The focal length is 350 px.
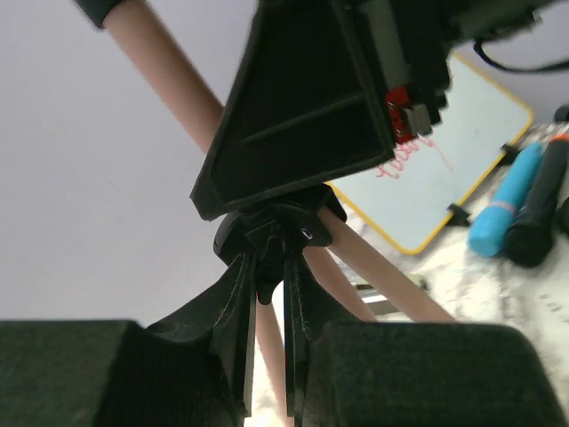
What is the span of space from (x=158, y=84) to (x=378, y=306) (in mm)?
408

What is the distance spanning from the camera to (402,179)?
527 mm

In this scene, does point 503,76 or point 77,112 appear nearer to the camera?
point 77,112

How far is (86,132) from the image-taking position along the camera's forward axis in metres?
0.503

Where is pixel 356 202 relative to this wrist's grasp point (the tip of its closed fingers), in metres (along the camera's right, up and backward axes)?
(0.107, 0.041, -0.363)

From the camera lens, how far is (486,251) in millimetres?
433

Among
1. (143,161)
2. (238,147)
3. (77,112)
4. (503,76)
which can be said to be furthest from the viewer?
(503,76)

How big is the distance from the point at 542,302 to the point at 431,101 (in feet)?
1.190

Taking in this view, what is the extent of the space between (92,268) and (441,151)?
0.558 metres

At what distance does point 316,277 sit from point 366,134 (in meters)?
0.081

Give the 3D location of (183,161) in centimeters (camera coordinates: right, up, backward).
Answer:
(-18.0, 9.8, -60.3)

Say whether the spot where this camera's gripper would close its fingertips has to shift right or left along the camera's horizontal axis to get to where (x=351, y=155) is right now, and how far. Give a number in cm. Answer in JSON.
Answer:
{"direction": "right", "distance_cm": 2.9}

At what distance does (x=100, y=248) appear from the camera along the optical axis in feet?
1.682

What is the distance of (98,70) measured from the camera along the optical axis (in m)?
0.511

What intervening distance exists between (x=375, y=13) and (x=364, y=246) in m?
0.085

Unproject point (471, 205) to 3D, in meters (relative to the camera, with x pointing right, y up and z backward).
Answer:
(0.285, 0.020, -0.537)

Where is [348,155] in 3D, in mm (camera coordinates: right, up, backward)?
(21, 22, -122)

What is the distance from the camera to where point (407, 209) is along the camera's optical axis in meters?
0.512

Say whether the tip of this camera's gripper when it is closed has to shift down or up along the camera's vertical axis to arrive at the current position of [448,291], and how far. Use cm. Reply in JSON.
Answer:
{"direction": "down", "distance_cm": 7.4}

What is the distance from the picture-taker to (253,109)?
0.406ft

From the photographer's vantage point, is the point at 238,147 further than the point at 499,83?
No

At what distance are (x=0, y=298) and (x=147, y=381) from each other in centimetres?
53.5

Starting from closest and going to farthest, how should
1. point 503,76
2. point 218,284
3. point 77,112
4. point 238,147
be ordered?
1. point 218,284
2. point 238,147
3. point 77,112
4. point 503,76

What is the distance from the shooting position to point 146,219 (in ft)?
1.831

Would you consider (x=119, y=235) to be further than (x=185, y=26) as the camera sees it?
No

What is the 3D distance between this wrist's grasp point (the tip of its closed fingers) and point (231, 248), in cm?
1.9

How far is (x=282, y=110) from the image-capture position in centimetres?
12.1
